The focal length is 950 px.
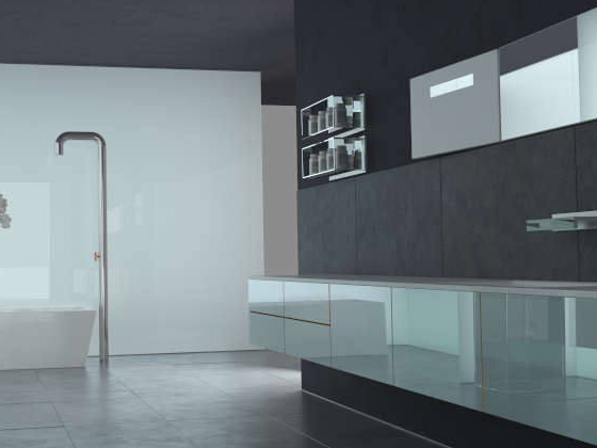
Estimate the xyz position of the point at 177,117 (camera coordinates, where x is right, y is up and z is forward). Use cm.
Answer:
(-161, 141, 1247)

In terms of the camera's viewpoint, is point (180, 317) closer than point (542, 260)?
No

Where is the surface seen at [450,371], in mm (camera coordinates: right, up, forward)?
(713, -699, 4576)

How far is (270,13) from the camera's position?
989cm

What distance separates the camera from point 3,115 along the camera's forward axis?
11.7 m

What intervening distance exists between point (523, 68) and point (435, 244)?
1447 mm

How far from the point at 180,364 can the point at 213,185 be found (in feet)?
8.77

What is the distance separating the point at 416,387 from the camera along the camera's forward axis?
4917 mm

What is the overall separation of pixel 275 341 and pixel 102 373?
3.65 meters

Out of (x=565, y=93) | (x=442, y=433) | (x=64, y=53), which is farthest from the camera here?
(x=64, y=53)

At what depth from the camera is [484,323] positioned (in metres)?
4.28

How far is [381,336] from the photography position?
5.32 metres

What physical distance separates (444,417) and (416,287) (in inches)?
64.9

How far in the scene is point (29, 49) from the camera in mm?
11108

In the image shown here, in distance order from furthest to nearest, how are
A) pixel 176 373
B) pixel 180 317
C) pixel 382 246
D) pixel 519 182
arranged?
pixel 180 317
pixel 176 373
pixel 382 246
pixel 519 182

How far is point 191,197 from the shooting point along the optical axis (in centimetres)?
1249

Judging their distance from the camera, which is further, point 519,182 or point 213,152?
point 213,152

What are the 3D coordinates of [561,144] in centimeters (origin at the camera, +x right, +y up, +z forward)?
(133, 41, 499)

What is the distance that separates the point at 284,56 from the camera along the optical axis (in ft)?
39.4

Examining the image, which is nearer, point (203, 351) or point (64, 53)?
point (64, 53)

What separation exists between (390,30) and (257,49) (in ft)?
15.8

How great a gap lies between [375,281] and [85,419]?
294cm

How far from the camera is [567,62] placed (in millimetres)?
4901
